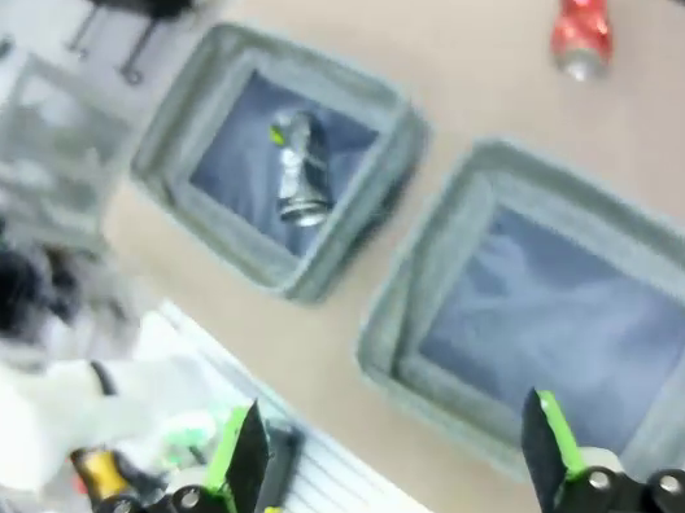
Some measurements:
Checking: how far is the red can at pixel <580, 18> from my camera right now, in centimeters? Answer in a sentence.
The red can at pixel <580, 18> has a depth from the camera of 37.3cm.

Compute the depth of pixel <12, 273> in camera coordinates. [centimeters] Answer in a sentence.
Along the camera's viewing axis, pixel <12, 273> is 208.5cm out.

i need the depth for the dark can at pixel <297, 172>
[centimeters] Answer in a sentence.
In this image, the depth of the dark can at pixel <297, 172> is roughly 45.9cm.

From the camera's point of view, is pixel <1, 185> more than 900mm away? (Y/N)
Y

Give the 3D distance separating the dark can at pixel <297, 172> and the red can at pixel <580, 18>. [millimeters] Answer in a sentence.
The actual distance between the dark can at pixel <297, 172> and the red can at pixel <580, 18> is close to 316mm.

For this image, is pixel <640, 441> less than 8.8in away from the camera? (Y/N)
N

